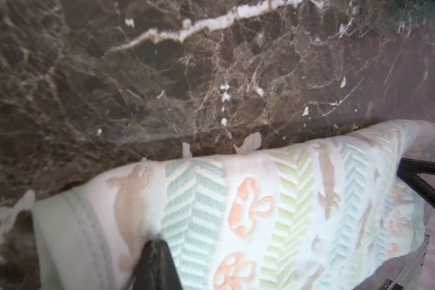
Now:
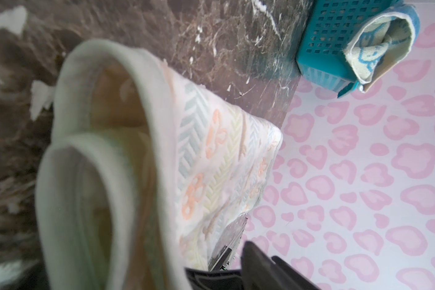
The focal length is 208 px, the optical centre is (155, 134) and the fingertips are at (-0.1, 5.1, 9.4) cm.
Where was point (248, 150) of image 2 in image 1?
[345, 196]
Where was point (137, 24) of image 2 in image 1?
[137, 136]
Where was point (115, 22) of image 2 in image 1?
[113, 150]
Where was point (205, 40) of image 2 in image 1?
[237, 91]
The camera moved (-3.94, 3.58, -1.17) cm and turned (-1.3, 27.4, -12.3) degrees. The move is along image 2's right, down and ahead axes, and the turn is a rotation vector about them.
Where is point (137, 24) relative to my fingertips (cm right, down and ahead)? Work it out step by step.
Same point in image 1: (137, 136)
Lens distortion: small
Corrected for the turn = (137, 136) rotated by (1.3, -27.4, 12.3) degrees = (25, 114)
Disparity in x = 25 - 137 = -112 px
Pixels from centre = 25 - 155 = -130 px
Depth = (focal length * move right - pixels from centre * move ahead) / disparity = (208 * (-3.94) - (-130) * (-1.17)) / (-112) = (-819.52 - 152.1) / (-112) = -971.62 / (-112) = 8.7 cm
Right of the camera ~ -0.7 cm
Down from the camera ~ -4.3 cm
Offset = (right, down, depth) - fingertips = (-0.7, -4.3, 8.7) - (-0.1, 5.1, 9.4) = (-0.6, -9.4, -0.7) cm
Is that point where the fingertips would close? no
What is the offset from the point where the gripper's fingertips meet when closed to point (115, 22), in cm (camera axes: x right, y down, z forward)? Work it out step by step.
Same point in image 1: (113, 150)
Lens distortion: small
Corrected for the turn = (113, 150) rotated by (1.3, -27.4, 12.3) degrees = (-14, 124)
Disparity in x = -14 - 115 = -129 px
Pixels from centre = -14 - 155 = -169 px
Depth = (focal length * move right - pixels from centre * move ahead) / disparity = (208 * (-3.94) - (-169) * (-1.17)) / (-129) = (-819.52 - 197.73) / (-129) = -1017.25 / (-129) = 7.9 cm
Right of the camera ~ -1.5 cm
Down from the camera ~ -4.0 cm
Offset = (right, down, depth) - fingertips = (-1.5, -4.0, 7.9) - (-0.1, 5.1, 9.4) = (-1.4, -9.1, -1.5) cm
Is that point where the fingertips would close? no
